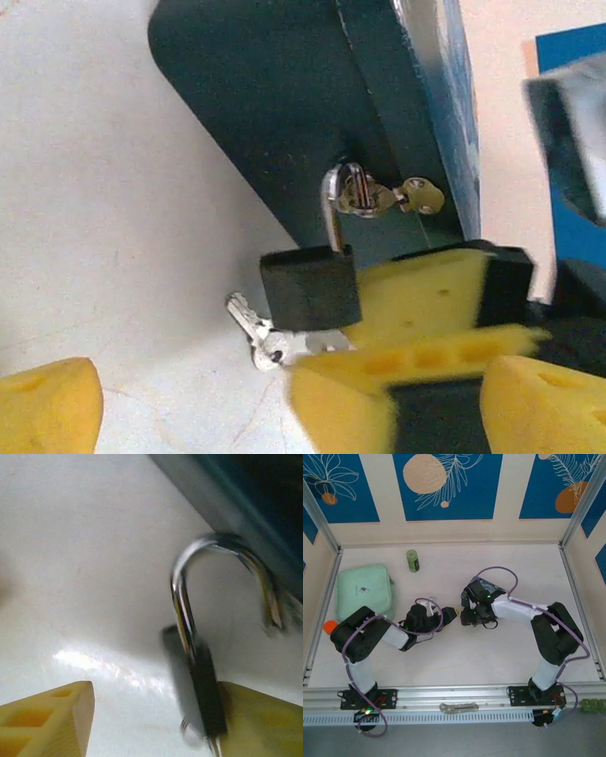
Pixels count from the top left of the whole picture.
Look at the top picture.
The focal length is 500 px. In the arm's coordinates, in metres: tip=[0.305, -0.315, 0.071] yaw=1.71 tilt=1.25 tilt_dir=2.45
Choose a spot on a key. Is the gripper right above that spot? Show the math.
Key: pixel (254, 328)
Going straight down, the gripper lands at: (78, 373)
Error right in the picture ~ 0.077 m
Error up in the picture ~ 0.009 m
Picture right, in the arm's axes = (cos(yaw), sin(yaw)) = (cos(1.71), sin(1.71)) = (-0.139, 0.990)
Picture up, in the arm's axes = (-sin(yaw), cos(yaw)) = (-0.990, -0.139)
Move = error right * picture right + error up * picture up = 0.077 * (-0.139, 0.990) + 0.009 * (-0.990, -0.139) = (-0.020, 0.075) m
New position = tip + move = (0.305, -0.315) + (-0.020, 0.075) = (0.285, -0.240) m
Length of the move = sqrt((-0.020)**2 + 0.075**2) = 0.078 m
Lined up (within 0.02 m)? 0.078 >= 0.02, so no
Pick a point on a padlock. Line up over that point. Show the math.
Padlock: pixel (311, 288)
Going straight down, the gripper lands at: (78, 373)
Error right in the picture ~ 0.063 m
Error up in the picture ~ 0.023 m
Picture right, in the arm's axes = (cos(yaw), sin(yaw)) = (cos(1.71), sin(1.71)) = (-0.139, 0.990)
Picture up, in the arm's axes = (-sin(yaw), cos(yaw)) = (-0.990, -0.139)
Move = error right * picture right + error up * picture up = 0.063 * (-0.139, 0.990) + 0.023 * (-0.990, -0.139) = (-0.032, 0.059) m
New position = tip + move = (0.305, -0.315) + (-0.032, 0.059) = (0.273, -0.256) m
Length of the move = sqrt((-0.032)**2 + 0.059**2) = 0.067 m
Already lined up (within 0.02 m)? 0.067 >= 0.02, so no
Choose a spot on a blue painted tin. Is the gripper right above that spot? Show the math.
Blue painted tin: pixel (256, 61)
Going straight down, the gripper lands at: (78, 373)
Error right in the picture ~ 0.019 m
Error up in the picture ~ 0.082 m
Picture right, in the arm's axes = (cos(yaw), sin(yaw)) = (cos(1.71), sin(1.71)) = (-0.139, 0.990)
Picture up, in the arm's axes = (-sin(yaw), cos(yaw)) = (-0.990, -0.139)
Move = error right * picture right + error up * picture up = 0.019 * (-0.139, 0.990) + 0.082 * (-0.990, -0.139) = (-0.084, 0.007) m
New position = tip + move = (0.305, -0.315) + (-0.084, 0.007) = (0.221, -0.308) m
Length of the move = sqrt((-0.084)**2 + 0.007**2) = 0.084 m
Lined up (within 0.02 m)? 0.084 >= 0.02, so no
